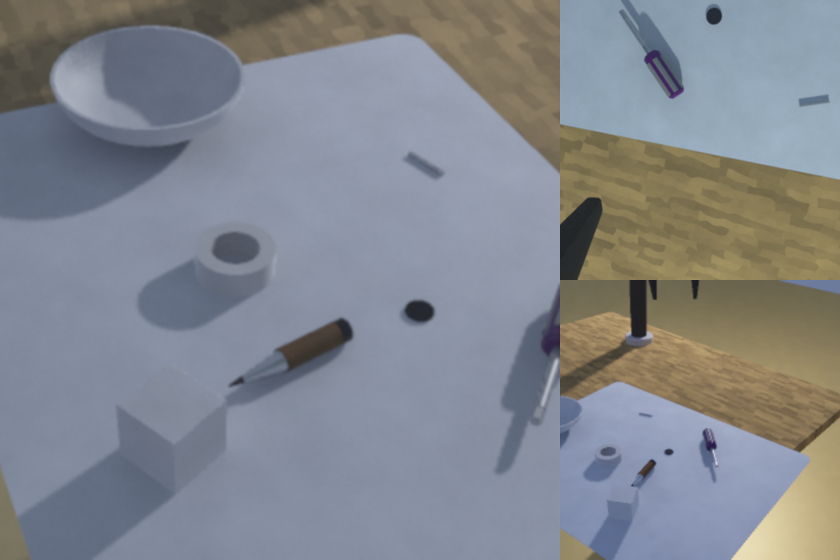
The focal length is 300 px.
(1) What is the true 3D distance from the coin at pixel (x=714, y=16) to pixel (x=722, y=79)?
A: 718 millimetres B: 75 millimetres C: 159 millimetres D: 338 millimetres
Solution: B
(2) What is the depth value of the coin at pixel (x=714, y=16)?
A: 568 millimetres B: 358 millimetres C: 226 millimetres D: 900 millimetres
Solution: B
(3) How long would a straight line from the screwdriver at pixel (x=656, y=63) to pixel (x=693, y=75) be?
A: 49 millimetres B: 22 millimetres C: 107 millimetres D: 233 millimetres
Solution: A
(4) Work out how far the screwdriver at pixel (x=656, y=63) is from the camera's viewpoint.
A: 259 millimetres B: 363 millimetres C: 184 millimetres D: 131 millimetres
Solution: B
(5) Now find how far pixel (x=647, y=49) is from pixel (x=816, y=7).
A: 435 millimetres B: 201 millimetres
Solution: B
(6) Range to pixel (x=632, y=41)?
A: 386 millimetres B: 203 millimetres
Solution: A
